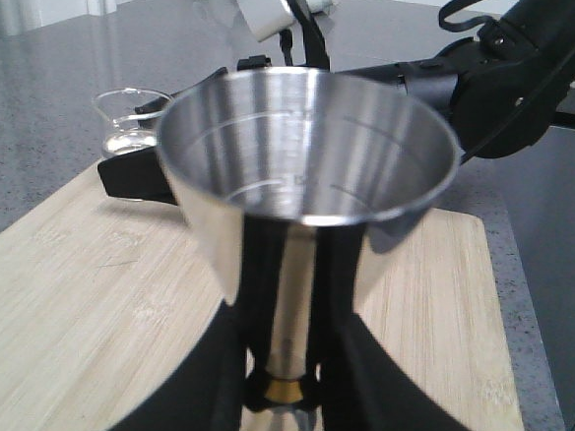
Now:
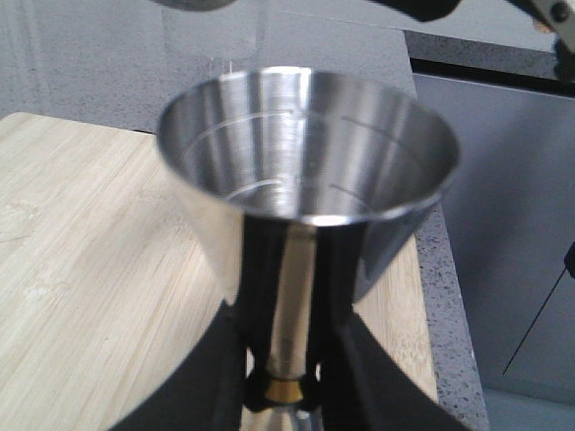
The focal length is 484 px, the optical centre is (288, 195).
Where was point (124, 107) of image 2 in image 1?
hidden
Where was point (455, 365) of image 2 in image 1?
[539, 410]
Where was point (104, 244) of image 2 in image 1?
[200, 271]
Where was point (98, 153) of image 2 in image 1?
hidden
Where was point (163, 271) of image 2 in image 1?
hidden
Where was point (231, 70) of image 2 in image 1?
hidden
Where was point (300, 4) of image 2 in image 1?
[366, 48]
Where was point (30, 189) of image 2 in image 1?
[133, 218]
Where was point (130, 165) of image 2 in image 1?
hidden
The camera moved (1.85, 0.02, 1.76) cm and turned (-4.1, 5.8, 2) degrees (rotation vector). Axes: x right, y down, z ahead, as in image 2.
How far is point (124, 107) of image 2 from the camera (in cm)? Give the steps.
Same point in image 1: hidden, so can't triangulate
Estimated depth ≈ 41.0 cm
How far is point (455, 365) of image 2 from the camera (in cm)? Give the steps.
Same point in image 1: (539, 410)
Lens distortion: small
Corrected for the turn = (539, 410) rotated by (4.1, -5.8, -2) degrees = (480, 354)
Parallax in x = 480 - 455 = 25 px
Pixels from centre = 480 - 288 = 192 px
Depth = (focal length · move right - pixels from centre · move ahead) / parallax = (484 · 1.85 - 192 · 1.76) / 25 = (895.4 - 337.92) / 25 = 557.48 / 25 = 22.3 cm
